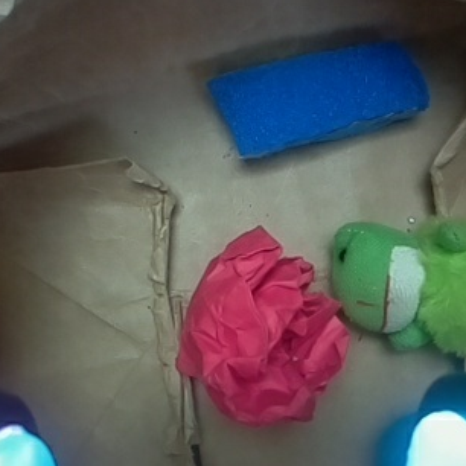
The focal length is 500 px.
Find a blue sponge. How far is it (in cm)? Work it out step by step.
Pixel: (322, 96)
Endpoints: (225, 119), (421, 73)
Size in pixels = √((421 − 225)² + (119 − 73)²) = 201 px
Real size ≈ 6.8 cm
Distance from the camera = focal length × real size ÷ size in pixels = 500 × 6.8 ÷ 201 = 16.9 cm
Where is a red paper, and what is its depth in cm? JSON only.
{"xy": [264, 343], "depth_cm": 13.6}
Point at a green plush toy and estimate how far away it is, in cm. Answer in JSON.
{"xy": [451, 284], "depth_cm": 15.3}
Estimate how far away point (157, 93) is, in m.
0.181
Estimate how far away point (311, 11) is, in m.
0.167
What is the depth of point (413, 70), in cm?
16.7
